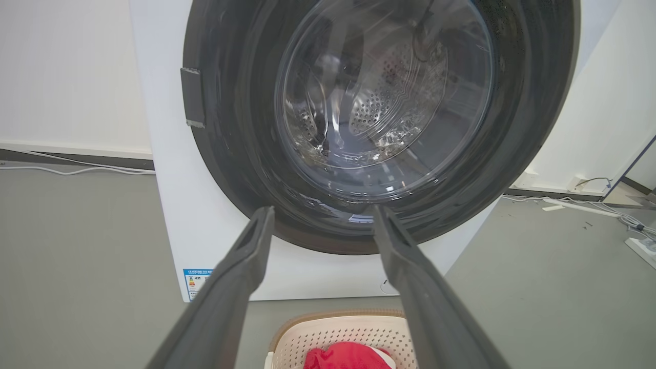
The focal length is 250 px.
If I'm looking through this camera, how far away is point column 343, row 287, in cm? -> about 53.9 centimetres
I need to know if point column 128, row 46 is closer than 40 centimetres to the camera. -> no
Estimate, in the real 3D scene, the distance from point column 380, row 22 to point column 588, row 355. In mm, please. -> about 853 millimetres
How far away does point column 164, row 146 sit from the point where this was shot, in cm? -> about 30.9 centimetres
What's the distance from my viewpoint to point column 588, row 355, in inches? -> about 20.8 inches
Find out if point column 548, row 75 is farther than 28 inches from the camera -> no
